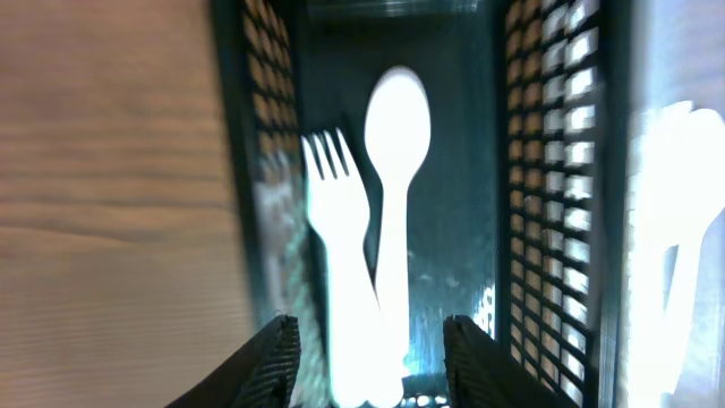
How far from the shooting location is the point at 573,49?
13.3cm

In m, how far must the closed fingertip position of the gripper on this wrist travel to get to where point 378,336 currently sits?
0.125

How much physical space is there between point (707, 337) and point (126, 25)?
1.241 feet

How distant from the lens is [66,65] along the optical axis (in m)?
0.188

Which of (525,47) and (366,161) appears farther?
(366,161)

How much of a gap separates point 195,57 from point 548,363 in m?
0.230

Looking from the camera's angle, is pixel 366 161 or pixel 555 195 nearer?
pixel 555 195

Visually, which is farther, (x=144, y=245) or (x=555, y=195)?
(x=144, y=245)

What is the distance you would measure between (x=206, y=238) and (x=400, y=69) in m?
0.140

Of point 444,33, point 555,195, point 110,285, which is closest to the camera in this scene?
point 555,195

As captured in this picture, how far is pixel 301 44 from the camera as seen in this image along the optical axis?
18.3cm

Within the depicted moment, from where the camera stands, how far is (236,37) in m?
0.119

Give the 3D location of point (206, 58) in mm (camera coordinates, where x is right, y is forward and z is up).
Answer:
(-83, 191, 76)

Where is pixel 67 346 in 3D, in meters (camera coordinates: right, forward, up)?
(-0.177, 0.215, -0.084)

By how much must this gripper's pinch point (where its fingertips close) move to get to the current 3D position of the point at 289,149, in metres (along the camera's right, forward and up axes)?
(-0.034, 0.072, 0.059)

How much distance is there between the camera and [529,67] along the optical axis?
0.162 meters

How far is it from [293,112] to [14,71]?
0.489 feet

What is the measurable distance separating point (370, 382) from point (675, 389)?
0.194 meters

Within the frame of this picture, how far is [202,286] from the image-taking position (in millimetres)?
212

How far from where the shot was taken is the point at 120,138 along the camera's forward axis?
0.196 m

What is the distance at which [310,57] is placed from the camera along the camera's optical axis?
184 mm

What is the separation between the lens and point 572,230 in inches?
5.66

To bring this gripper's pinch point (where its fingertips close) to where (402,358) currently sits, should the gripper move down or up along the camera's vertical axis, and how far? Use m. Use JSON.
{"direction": "down", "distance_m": 0.057}

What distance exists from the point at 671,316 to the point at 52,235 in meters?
0.364

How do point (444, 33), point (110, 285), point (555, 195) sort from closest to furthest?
point (555, 195)
point (444, 33)
point (110, 285)

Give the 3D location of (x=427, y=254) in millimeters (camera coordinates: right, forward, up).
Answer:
(35, 207, -28)

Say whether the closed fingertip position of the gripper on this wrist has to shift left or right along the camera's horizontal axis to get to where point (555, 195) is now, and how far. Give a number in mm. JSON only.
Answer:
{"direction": "right", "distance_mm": 80}
